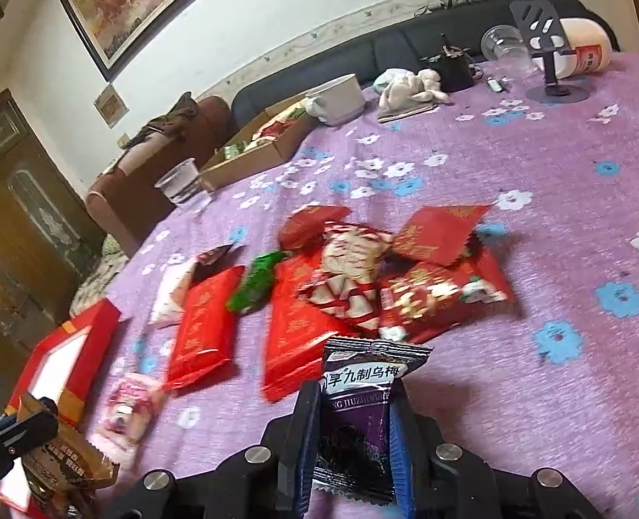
Q1. Estimate the true distance between the point at <140, 433> and the dark purple plum packet @ <359, 419>. Answer in cm. Return JSON.
A1. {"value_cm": 18.1}

Q2. How far is the point at <576, 88> from where the picture was taken, in cm? Return JSON.
A2. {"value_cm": 28.4}

Q3. Which of the point at <247, 312> and the dark purple plum packet @ <359, 419> is at the front, depth-wise? Return JSON.
A3. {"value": "dark purple plum packet @ <359, 419>"}

Q4. Determine whether the point at <458, 135> is located at a distance greater than 40 cm from the camera. Return JSON.
A4. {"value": false}

Q5. Checking: how far is the point at <629, 181> from my camera right now, in cm? Return JSON.
A5. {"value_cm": 15.4}

Q6. If I'm looking through this camera, how far away is the point at <140, 433>, in cm? Return JSON.
A6. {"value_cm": 19.2}

Q7. Does the gap between the lens and the point at <588, 203> exceed 7 cm? Return JSON.
A7. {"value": true}

